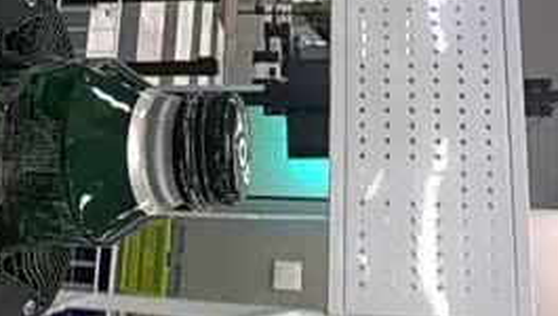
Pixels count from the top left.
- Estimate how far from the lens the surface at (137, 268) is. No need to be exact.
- About 71 in from the camera.
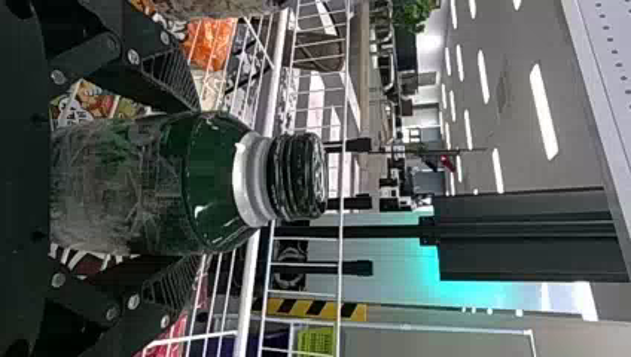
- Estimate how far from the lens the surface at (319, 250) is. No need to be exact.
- About 82 in from the camera.
